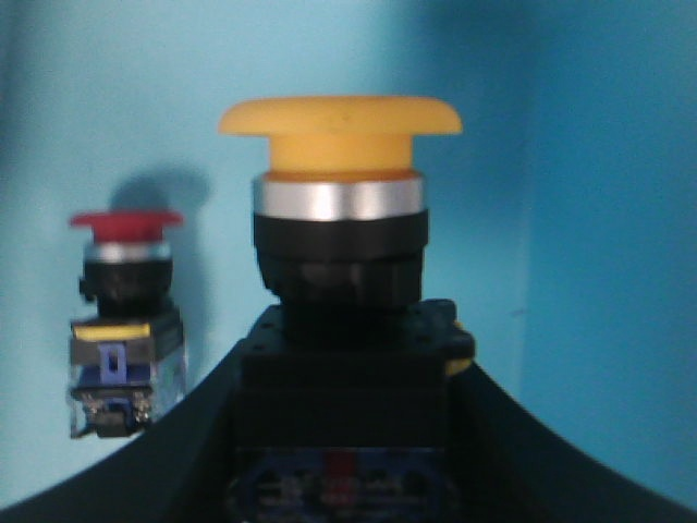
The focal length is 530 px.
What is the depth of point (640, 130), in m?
0.163
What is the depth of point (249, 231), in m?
0.226
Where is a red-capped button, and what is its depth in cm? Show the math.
Pixel: (120, 226)
Edges: (126, 211), (126, 242)
Span in pixels = 242 - 211 = 31 px
True span ≈ 1.1 cm
Depth = focal length · true span / span in pixels = 530 · 1.1 / 31 = 18.8 cm
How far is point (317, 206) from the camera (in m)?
0.087
